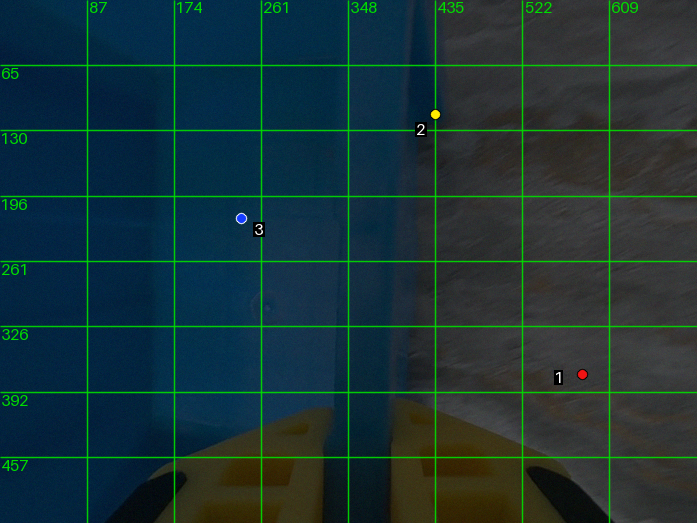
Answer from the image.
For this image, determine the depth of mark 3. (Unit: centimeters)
19.3 cm
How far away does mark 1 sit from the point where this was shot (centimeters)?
16.2 cm
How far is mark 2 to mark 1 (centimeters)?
11.5 cm
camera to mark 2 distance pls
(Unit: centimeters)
16.5 cm
